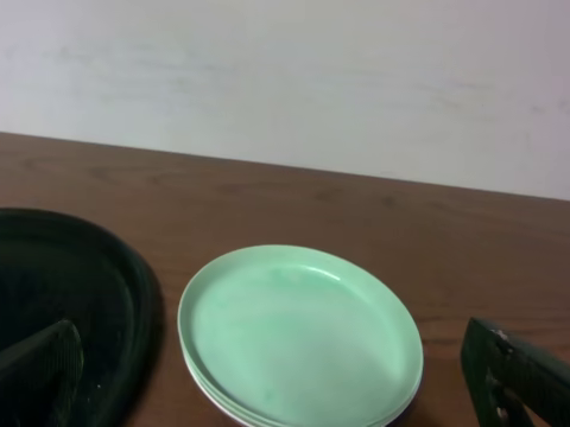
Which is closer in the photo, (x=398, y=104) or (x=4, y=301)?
(x=4, y=301)

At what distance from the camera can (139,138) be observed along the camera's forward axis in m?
0.621

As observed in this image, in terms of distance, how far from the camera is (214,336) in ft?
0.964

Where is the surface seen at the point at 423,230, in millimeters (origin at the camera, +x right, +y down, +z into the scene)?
(171, 21, 487)

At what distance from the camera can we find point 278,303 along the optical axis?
33.5 cm

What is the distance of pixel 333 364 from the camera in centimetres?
28.8

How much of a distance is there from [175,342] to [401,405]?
0.170 meters

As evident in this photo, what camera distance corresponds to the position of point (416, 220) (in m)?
0.510

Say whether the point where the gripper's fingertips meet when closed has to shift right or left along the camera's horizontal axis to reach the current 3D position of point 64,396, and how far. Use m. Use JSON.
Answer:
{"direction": "left", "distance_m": 0.045}

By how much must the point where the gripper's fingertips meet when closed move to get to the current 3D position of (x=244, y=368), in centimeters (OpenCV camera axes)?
(-2.4, 7.7, 18.0)

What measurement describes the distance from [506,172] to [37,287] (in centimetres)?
62.7

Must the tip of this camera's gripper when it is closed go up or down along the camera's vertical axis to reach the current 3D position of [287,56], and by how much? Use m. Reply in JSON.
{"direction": "up", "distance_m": 0.255}

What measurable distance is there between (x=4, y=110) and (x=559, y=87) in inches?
33.31

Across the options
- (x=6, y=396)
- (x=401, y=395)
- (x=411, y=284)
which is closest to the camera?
(x=6, y=396)

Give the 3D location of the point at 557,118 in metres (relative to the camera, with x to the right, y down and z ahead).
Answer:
(0.376, -0.132, 0.549)

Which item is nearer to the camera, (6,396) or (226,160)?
(6,396)

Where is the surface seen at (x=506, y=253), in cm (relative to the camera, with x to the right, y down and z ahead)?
(25.6, 4.6, 46.0)

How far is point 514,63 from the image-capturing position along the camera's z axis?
52.0 centimetres

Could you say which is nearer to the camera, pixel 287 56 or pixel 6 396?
pixel 6 396

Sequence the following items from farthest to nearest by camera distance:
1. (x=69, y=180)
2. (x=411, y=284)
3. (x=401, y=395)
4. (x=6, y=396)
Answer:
(x=69, y=180) → (x=411, y=284) → (x=401, y=395) → (x=6, y=396)

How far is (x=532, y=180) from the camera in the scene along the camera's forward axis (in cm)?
59.8

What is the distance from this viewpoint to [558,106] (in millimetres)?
541

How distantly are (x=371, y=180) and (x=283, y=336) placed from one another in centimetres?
35.7

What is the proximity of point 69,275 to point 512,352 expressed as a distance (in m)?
0.364

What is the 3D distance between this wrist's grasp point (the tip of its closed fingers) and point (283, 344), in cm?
21.5

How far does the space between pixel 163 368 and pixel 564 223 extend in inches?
21.47

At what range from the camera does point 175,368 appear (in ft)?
0.915
